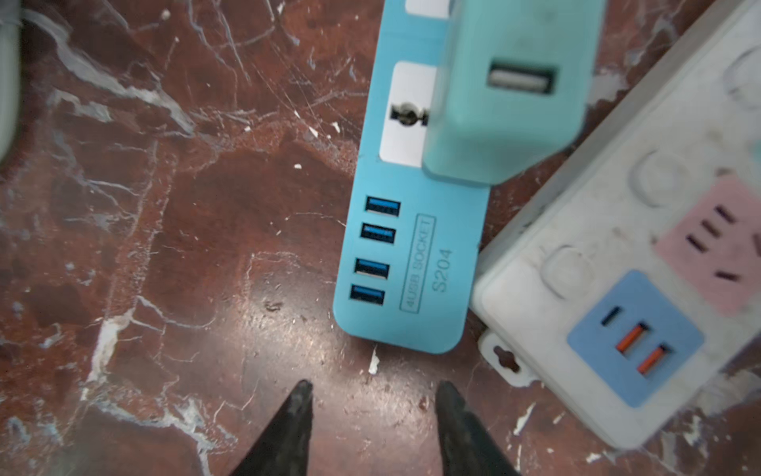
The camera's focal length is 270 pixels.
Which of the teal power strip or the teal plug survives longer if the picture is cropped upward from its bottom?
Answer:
the teal plug
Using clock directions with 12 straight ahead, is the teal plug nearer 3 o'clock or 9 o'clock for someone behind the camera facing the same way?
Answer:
3 o'clock
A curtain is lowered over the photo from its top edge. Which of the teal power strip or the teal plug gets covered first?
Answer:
the teal plug
